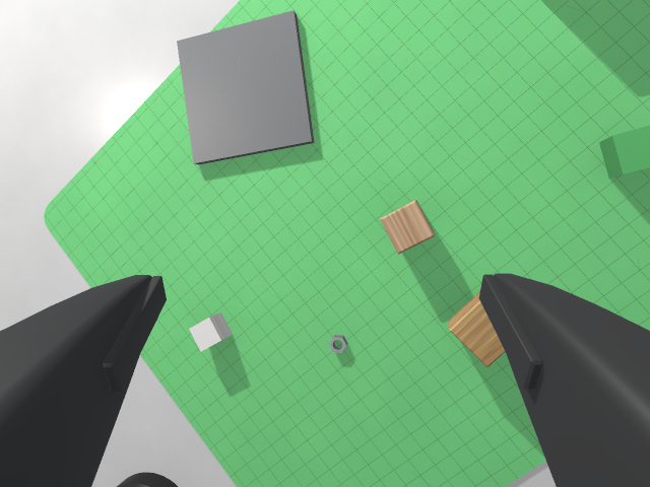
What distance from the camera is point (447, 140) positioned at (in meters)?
0.36

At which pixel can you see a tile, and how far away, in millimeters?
[246,89], 393 millimeters

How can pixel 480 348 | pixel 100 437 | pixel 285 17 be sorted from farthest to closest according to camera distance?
1. pixel 285 17
2. pixel 480 348
3. pixel 100 437

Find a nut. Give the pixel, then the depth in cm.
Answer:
(336, 348), 38.9 cm

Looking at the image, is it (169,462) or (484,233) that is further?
(169,462)

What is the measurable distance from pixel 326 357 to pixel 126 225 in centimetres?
22.0

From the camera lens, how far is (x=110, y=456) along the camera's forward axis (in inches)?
17.81

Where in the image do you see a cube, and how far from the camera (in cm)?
[476, 332], 33.0 cm

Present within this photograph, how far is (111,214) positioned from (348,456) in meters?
0.30

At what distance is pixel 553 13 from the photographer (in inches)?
13.53

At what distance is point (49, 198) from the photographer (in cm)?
45.7

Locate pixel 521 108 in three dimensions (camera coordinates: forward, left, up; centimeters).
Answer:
(35.1, -14.6, 10.1)

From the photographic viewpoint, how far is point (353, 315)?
0.39 m

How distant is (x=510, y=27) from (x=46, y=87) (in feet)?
1.37

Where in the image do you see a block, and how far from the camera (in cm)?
(407, 226), 34.5 cm

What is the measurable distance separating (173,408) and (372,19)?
0.38 m

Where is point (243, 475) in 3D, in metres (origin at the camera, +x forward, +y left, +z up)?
(0.417, 0.072, -0.205)

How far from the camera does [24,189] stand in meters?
0.46

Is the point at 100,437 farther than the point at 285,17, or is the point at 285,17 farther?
the point at 285,17

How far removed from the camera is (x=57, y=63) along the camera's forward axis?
449 mm

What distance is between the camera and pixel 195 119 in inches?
15.95
